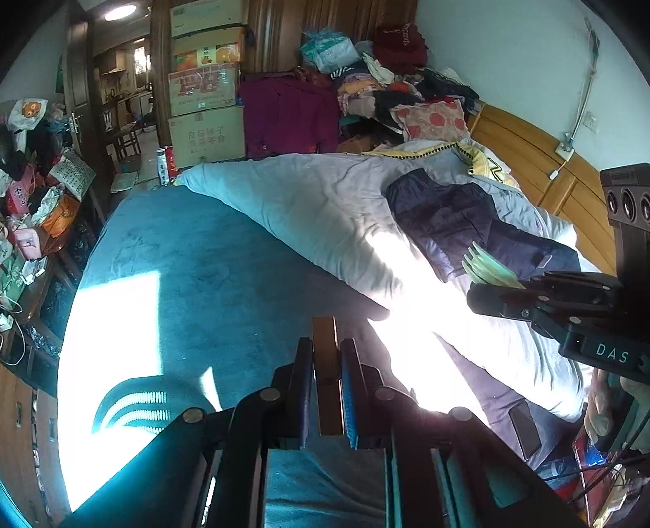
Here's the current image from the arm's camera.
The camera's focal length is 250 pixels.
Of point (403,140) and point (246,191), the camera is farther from point (403,140).
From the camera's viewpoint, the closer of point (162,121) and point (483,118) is point (483,118).
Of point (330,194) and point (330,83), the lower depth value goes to point (330,194).
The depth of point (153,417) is 36 cm.
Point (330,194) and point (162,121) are 145 cm apart.
